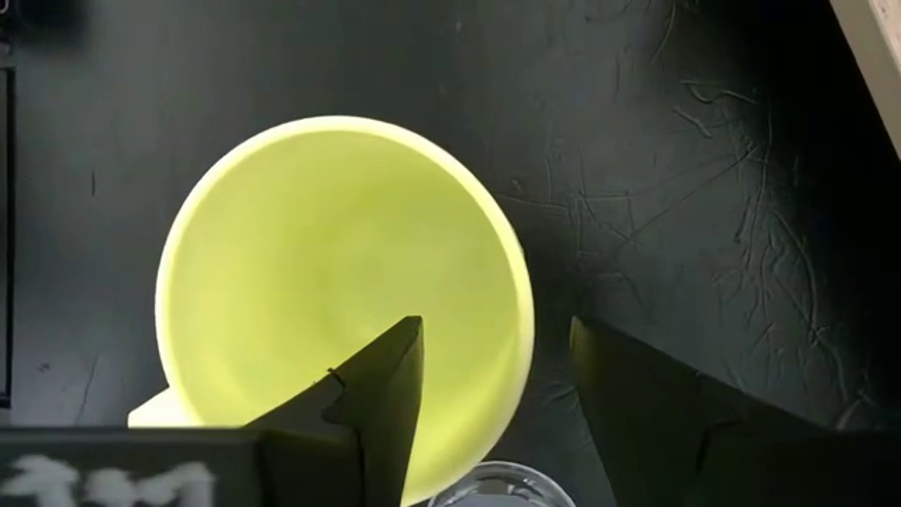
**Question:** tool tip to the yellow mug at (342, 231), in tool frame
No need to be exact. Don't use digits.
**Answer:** left two inches, up zero inches, forward two inches

